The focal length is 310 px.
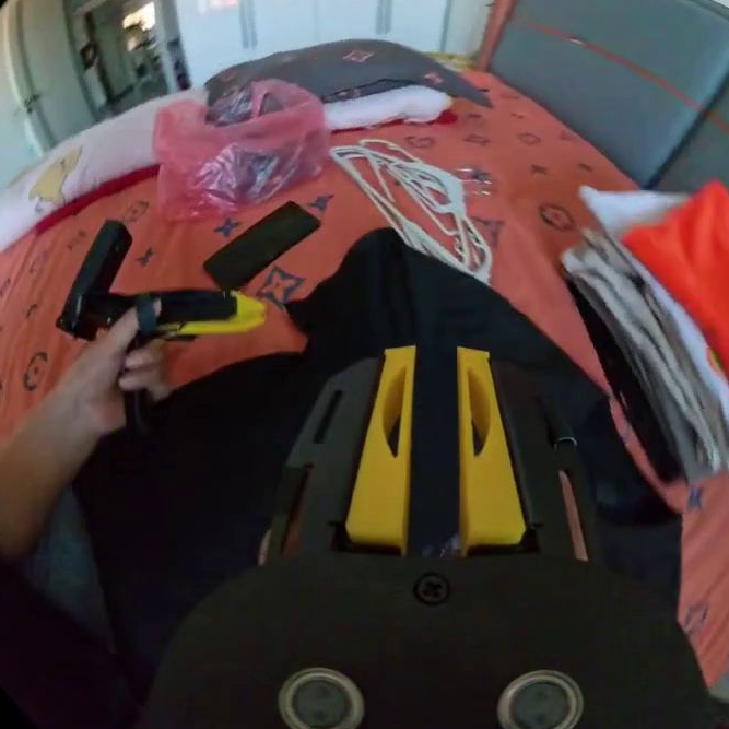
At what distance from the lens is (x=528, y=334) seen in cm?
38.6

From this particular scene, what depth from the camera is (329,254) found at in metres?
0.507

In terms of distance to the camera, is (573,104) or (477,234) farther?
(573,104)

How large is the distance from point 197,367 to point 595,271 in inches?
24.21

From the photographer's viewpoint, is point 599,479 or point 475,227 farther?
point 475,227

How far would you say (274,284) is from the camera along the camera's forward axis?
1.604 feet

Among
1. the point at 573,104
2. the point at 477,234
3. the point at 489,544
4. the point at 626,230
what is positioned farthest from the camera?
the point at 573,104

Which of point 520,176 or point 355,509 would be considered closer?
point 355,509

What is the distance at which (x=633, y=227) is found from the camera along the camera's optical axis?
277 millimetres

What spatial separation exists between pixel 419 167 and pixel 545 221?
0.989 feet

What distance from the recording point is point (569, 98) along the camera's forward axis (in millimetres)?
689

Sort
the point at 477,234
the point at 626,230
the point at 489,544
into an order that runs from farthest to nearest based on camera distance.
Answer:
the point at 477,234
the point at 626,230
the point at 489,544

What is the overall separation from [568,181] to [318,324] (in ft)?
2.383

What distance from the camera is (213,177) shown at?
0.500m

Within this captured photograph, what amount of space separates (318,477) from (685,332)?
0.433 metres

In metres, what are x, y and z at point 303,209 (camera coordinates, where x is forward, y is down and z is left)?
(0.558, -0.299, 0.129)

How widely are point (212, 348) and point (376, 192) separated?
1.372 feet

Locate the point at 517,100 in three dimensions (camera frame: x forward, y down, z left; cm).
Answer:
(86.3, -109.4, -57.4)

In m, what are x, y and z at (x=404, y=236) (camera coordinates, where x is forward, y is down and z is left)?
(0.507, -0.224, -0.066)

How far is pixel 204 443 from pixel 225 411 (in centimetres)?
5.1

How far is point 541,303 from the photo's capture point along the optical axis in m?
0.433

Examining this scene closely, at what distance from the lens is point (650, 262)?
0.858 ft

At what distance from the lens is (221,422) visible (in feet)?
1.269
